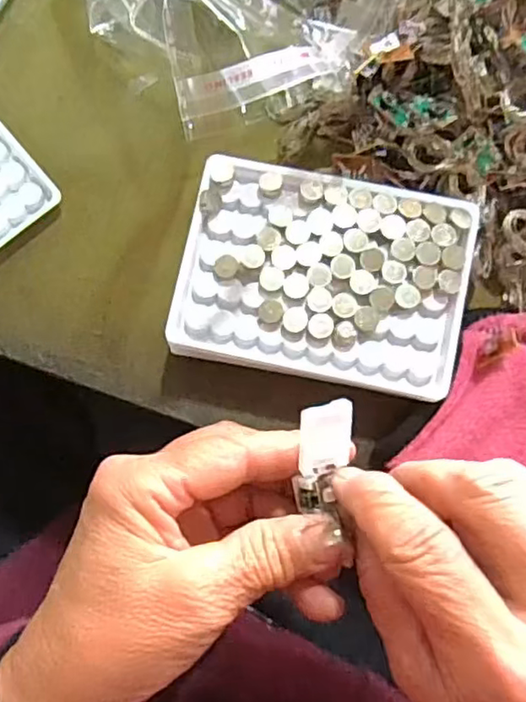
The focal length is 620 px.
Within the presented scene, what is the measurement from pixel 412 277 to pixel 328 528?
0.420 ft

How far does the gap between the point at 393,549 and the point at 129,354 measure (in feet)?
0.555

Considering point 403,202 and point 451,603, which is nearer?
point 451,603

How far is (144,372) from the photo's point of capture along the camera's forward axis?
1.008 ft

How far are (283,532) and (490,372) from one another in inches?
5.40

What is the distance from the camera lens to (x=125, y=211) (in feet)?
1.062

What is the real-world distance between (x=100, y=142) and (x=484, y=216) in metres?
0.199

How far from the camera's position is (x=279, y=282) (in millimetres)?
290

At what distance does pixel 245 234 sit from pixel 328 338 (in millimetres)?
64

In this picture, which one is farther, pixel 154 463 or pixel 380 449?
pixel 380 449

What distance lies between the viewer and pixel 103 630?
19.1 cm

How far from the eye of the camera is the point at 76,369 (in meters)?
0.306

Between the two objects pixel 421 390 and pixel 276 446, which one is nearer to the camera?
pixel 276 446

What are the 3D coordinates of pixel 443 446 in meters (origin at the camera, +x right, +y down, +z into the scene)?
(0.082, 0.045, 0.296)

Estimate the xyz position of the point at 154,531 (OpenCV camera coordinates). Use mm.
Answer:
(-38, 63, 211)

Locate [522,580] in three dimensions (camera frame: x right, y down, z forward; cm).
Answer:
(7.4, 6.6, 18.4)

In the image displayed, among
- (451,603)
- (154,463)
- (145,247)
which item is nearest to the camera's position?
(451,603)

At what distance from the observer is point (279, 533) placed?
0.730 ft

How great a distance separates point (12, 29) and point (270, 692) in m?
0.386

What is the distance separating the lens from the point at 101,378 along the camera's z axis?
30.6 centimetres

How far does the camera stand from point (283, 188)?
0.987ft

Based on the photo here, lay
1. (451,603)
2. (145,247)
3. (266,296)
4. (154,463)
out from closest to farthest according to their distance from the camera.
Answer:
(451,603) < (154,463) < (266,296) < (145,247)

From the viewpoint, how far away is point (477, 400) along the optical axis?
11.78 inches
